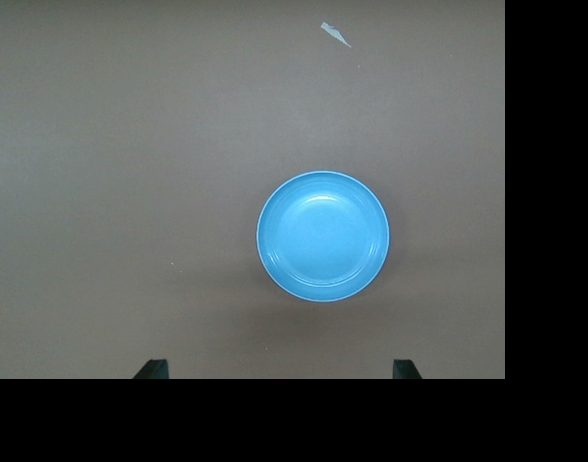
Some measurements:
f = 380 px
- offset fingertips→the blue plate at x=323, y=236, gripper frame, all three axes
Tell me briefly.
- 1.5 inches right, 0.3 inches up and 16.5 inches forward.
